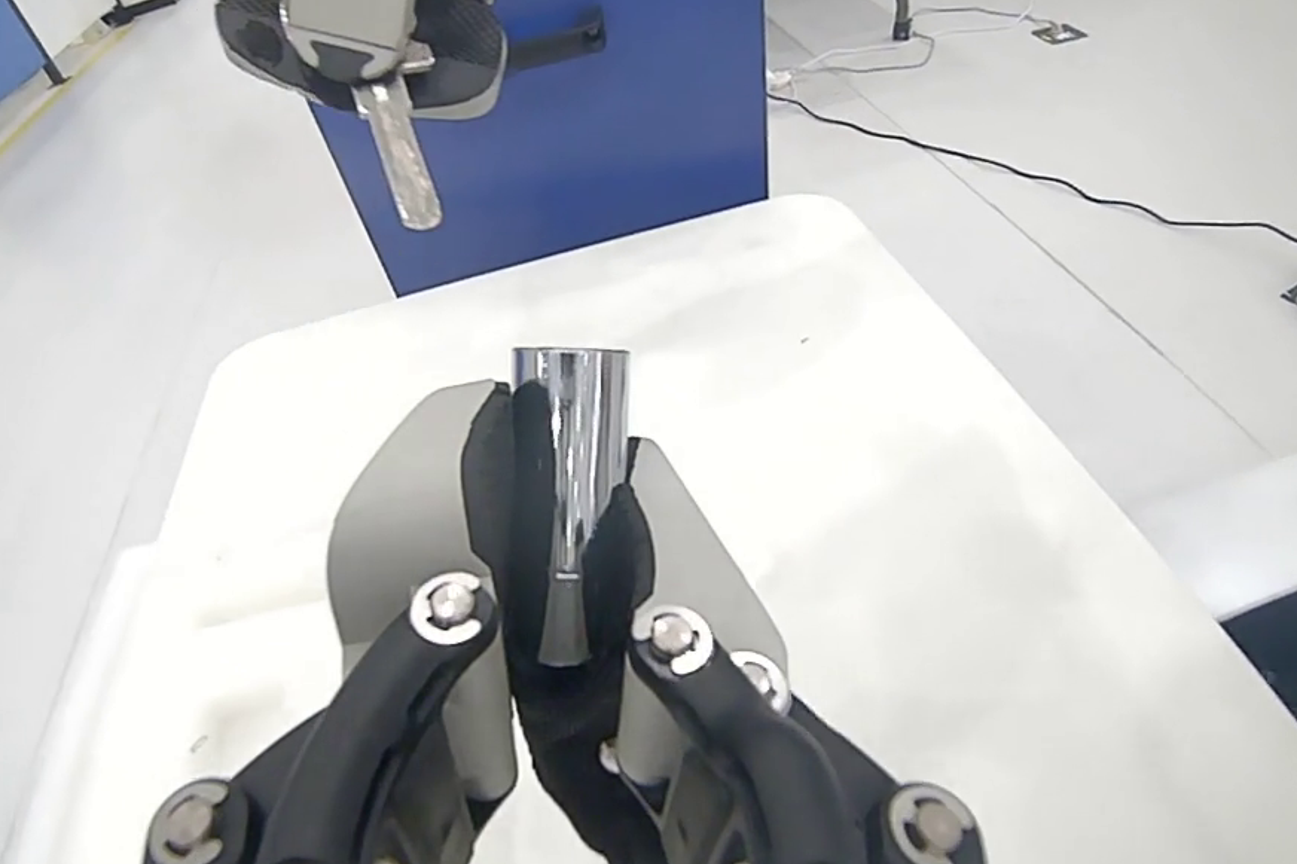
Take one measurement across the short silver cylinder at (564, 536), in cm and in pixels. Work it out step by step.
Actual size ≈ 5.1 cm
Edges: (560, 665), (571, 349)
Size in pixels = sqrt((571 - 560)^2 + (665 - 349)^2) = 316 px
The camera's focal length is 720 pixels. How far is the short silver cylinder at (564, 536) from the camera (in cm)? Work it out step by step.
Distance from the camera = focal length * actual size / size in pixels = 720 * 5.1 / 316 = 11.6 cm
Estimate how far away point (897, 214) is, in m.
1.640
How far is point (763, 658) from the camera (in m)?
0.090
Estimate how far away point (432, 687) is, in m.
0.081
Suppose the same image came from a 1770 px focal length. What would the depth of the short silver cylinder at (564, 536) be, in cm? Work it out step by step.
Distance from the camera = focal length * actual size / size in pixels = 1770 * 5.1 / 316 = 28.6 cm
